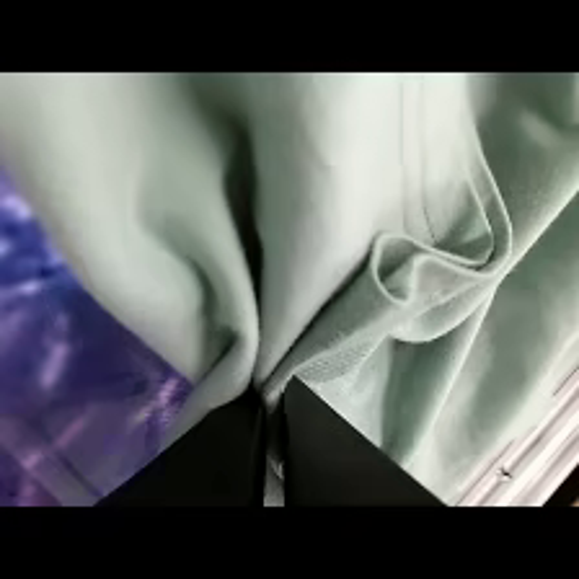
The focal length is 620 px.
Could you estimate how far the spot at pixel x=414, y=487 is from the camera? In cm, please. Depth: 10.5 cm.
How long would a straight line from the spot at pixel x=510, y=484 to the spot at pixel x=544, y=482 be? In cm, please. Best guess: 5.0 cm.
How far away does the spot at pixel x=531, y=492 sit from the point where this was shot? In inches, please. It's about 18.2 in away.
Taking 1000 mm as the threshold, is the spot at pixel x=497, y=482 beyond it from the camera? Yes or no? No
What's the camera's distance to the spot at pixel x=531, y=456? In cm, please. Depth: 42.6 cm.
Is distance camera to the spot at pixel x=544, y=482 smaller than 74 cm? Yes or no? Yes
